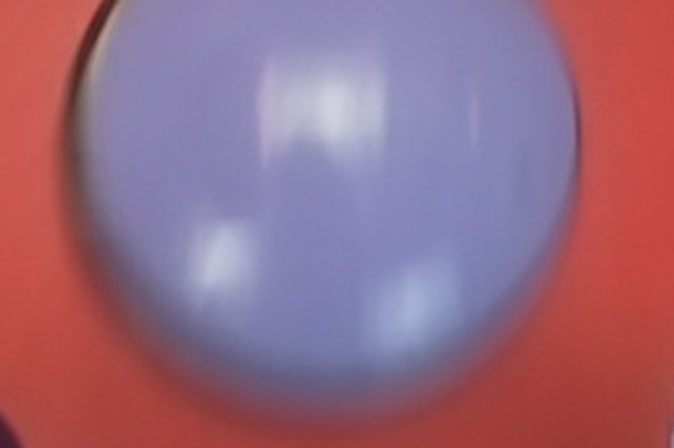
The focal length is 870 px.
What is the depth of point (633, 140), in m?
0.16
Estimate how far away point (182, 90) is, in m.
0.12
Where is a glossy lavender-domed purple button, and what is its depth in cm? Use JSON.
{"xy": [327, 112], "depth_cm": 12.5}
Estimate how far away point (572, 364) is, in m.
0.16
